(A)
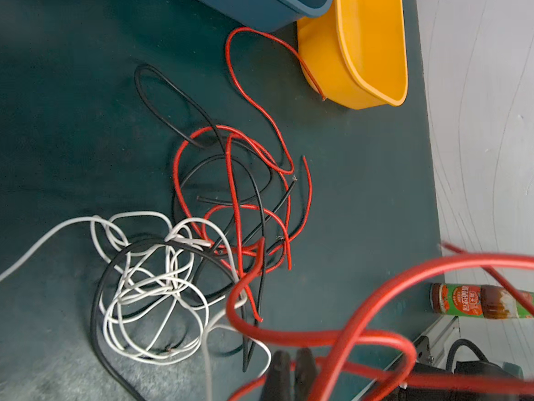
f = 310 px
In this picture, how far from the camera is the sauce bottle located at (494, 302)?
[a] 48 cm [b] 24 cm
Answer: [a] 48 cm
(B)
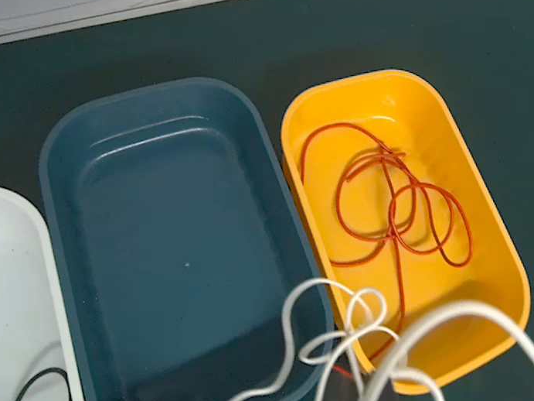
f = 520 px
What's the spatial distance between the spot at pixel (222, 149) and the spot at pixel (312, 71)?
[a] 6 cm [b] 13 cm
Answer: [b] 13 cm
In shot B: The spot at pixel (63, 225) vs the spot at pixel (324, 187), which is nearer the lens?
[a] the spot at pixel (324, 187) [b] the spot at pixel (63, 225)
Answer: [b] the spot at pixel (63, 225)
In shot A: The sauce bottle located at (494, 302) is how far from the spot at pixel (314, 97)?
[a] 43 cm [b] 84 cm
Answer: [a] 43 cm
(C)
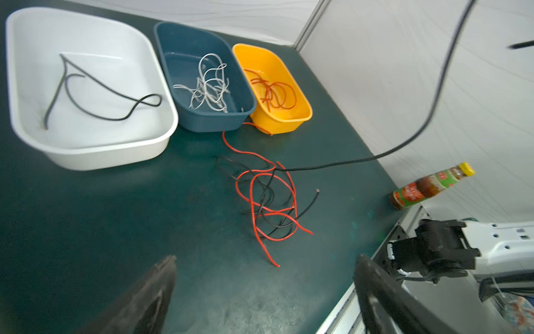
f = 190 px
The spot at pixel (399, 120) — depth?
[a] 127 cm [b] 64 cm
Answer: [b] 64 cm
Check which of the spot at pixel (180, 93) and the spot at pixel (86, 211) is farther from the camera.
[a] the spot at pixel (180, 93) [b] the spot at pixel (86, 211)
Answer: [a] the spot at pixel (180, 93)
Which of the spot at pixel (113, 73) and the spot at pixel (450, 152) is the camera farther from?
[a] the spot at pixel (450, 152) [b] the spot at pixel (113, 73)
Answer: [a] the spot at pixel (450, 152)
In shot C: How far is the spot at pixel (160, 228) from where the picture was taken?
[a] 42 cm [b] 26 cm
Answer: [b] 26 cm
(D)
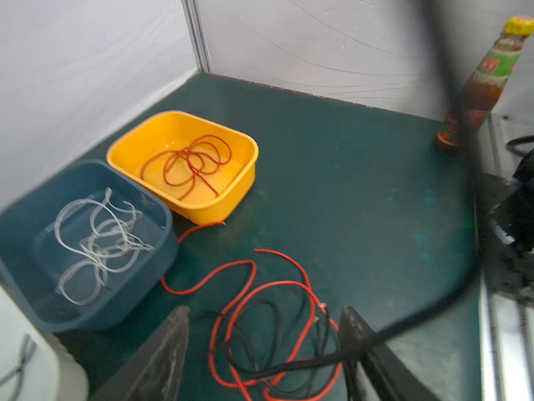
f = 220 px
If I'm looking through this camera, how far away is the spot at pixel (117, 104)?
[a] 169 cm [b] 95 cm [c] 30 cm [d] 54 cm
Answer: [d] 54 cm
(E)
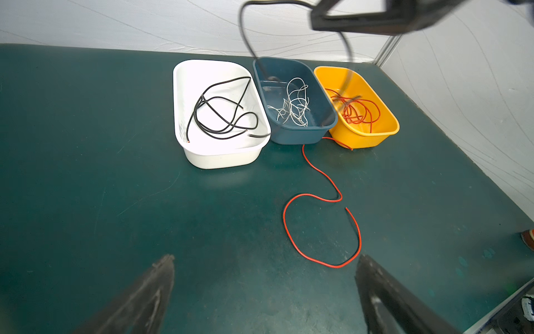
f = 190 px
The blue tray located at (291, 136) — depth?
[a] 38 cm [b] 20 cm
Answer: [a] 38 cm
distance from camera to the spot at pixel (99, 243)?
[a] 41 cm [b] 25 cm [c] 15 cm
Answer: [b] 25 cm
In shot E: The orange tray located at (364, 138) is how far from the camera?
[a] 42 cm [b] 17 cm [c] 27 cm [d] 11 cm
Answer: [a] 42 cm
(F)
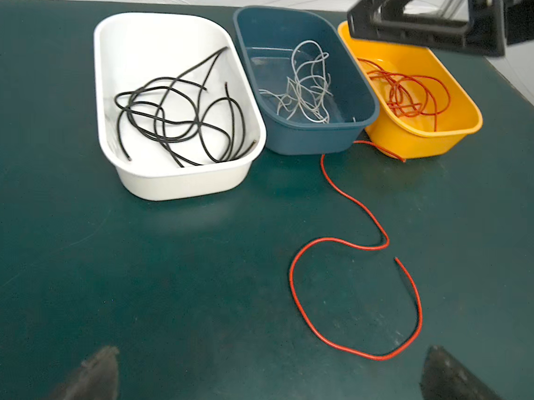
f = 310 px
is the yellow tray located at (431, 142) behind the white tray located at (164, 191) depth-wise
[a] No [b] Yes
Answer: [b] Yes
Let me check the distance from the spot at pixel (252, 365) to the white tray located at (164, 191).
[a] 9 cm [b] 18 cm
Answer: [b] 18 cm
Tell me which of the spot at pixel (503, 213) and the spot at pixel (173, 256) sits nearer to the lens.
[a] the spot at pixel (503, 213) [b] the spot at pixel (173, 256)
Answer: [b] the spot at pixel (173, 256)
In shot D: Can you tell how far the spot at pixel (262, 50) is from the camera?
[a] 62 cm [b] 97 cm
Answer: [a] 62 cm
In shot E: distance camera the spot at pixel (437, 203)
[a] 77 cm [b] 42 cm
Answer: [b] 42 cm
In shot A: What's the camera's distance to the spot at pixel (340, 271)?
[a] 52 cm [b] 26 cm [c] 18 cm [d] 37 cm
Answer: [d] 37 cm
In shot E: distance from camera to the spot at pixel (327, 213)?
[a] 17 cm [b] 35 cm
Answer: [b] 35 cm
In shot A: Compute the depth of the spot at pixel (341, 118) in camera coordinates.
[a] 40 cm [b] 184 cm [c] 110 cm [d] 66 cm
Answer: [a] 40 cm
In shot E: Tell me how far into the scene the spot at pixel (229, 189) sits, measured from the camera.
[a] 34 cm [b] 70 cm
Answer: [a] 34 cm
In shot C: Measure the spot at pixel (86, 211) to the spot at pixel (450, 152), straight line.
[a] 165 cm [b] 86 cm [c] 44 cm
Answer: [b] 86 cm
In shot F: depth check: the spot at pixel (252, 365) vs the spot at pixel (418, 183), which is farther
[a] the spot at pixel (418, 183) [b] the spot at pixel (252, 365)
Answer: [a] the spot at pixel (418, 183)
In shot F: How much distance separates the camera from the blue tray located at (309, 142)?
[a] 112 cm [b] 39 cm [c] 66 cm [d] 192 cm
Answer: [b] 39 cm
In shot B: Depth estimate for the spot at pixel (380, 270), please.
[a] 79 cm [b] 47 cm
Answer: [b] 47 cm
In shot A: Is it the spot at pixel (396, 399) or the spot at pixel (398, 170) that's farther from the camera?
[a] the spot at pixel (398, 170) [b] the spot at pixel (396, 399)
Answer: [a] the spot at pixel (398, 170)
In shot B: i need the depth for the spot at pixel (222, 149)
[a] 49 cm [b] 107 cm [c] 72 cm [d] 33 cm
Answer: [a] 49 cm
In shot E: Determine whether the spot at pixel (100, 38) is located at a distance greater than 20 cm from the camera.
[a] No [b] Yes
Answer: [b] Yes
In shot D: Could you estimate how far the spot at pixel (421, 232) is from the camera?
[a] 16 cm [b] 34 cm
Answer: [b] 34 cm
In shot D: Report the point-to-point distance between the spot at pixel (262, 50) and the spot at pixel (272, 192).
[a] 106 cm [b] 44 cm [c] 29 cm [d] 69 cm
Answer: [b] 44 cm
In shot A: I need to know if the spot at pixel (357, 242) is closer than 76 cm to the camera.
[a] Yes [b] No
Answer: [a] Yes
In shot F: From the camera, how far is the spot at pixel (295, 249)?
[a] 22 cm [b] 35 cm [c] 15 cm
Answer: [b] 35 cm
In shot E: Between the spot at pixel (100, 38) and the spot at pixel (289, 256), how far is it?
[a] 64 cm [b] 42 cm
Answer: [a] 64 cm
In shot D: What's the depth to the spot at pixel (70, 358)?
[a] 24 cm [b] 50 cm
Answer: [a] 24 cm
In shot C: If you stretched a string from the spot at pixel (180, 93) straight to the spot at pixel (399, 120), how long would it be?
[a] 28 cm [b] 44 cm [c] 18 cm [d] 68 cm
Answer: [d] 68 cm
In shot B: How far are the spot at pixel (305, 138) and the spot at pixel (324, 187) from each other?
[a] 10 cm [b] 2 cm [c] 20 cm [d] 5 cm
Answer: [d] 5 cm
